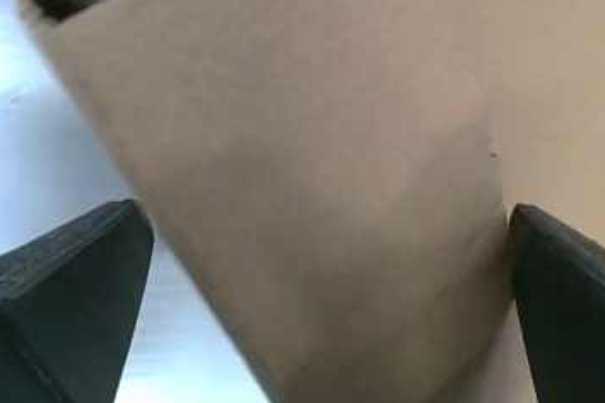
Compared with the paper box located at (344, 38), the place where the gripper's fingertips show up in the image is lower.
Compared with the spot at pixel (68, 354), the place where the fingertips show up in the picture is higher.
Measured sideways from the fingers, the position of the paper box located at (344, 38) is 0.5 centimetres right.
